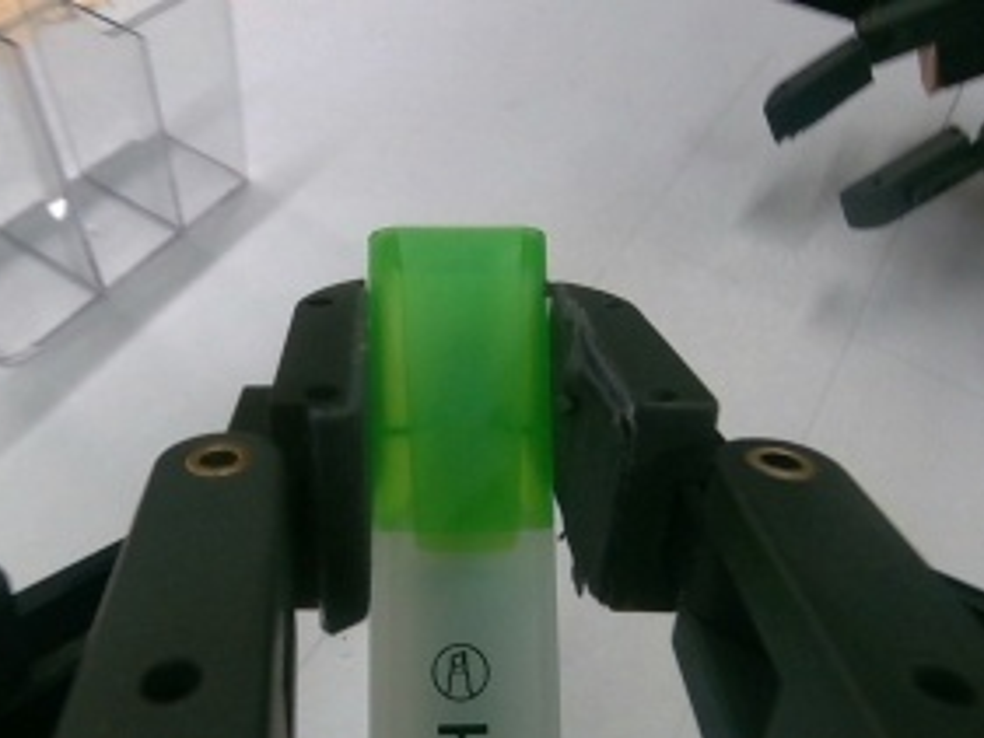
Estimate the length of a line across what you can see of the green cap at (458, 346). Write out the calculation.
Physical span ≈ 4.3 cm
Edges: (456, 227), (464, 549)
Apparent span = √((464 - 456)² + (549 - 227)²) = 322 px
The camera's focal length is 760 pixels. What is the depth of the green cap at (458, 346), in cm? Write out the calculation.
Distance from the camera = focal length · physical span / apparent span = 760 · 4.3 / 322 = 10.1 cm
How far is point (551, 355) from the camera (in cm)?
10.5
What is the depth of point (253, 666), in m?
0.06
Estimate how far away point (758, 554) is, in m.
0.07
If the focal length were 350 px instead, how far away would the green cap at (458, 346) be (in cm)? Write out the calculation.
Distance from the camera = focal length · physical span / apparent span = 350 · 4.3 / 322 = 4.7 cm
